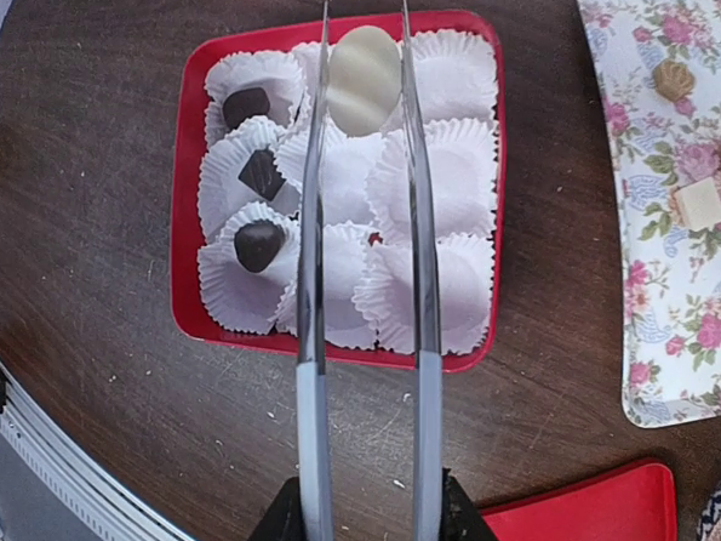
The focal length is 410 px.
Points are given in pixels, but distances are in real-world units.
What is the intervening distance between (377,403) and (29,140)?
18.26 inches

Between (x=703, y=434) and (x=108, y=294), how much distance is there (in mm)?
491

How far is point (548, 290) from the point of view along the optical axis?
0.230m

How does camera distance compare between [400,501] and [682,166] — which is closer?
[682,166]

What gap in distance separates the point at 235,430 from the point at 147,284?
0.137 meters

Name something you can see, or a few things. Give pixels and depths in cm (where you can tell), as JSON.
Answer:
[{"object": "red box", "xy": [337, 341], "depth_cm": 22.9}, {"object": "pale oval chocolate", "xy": [362, 83]}, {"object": "floral tray", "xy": [651, 352], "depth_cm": 21.1}]

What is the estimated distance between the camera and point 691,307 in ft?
0.660

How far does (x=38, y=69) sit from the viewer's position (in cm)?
34.2

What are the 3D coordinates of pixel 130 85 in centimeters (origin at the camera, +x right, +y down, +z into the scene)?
(-20.4, -16.4, 30.0)

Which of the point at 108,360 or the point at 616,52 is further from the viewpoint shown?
the point at 108,360

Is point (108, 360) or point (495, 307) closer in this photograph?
point (495, 307)

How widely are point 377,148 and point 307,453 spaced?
0.603ft

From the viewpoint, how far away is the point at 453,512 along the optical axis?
0.072m

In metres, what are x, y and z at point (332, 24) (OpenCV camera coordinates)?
(-0.015, -0.132, 0.195)

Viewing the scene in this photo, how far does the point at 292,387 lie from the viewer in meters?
0.278

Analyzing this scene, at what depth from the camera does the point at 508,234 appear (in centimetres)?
23.4

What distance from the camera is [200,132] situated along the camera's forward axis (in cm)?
24.2

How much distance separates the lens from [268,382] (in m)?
0.283
